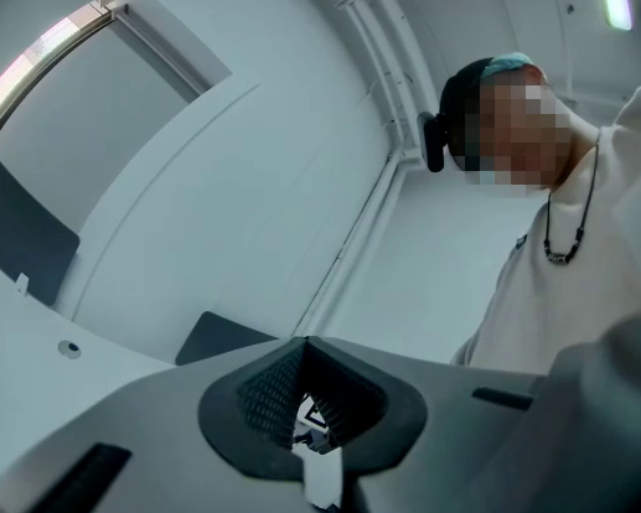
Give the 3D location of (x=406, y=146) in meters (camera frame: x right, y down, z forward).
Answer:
(0.780, -0.970, 1.463)

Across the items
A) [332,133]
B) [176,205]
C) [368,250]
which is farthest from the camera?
[368,250]

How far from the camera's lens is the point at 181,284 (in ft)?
1.862

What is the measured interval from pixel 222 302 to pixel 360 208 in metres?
1.080

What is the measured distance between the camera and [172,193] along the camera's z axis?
19.48 inches

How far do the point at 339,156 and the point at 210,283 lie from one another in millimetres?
1009

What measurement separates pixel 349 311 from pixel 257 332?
649mm

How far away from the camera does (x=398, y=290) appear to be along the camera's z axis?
1.110 metres

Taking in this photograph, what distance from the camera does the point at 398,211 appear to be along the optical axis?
1416 mm

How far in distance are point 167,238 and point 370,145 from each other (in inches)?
57.50

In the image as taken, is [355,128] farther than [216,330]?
Yes

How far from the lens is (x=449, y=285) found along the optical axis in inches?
38.16

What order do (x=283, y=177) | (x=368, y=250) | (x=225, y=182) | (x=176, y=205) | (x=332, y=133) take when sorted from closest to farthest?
(x=176, y=205) < (x=225, y=182) < (x=283, y=177) < (x=332, y=133) < (x=368, y=250)

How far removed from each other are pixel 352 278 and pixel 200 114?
117.0 cm

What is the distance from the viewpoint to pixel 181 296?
0.573 meters

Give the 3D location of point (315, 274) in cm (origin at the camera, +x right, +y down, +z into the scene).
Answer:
(-2.9, 10.6, 109.4)

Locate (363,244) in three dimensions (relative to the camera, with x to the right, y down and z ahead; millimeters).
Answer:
(307, -82, 1309)

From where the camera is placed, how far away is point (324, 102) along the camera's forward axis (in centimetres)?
91.1

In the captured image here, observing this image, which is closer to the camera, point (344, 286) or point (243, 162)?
point (243, 162)

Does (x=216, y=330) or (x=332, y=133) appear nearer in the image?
(x=216, y=330)

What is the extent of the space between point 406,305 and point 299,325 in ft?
2.075

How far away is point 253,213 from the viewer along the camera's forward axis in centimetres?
74.3

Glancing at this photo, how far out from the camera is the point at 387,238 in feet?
4.406
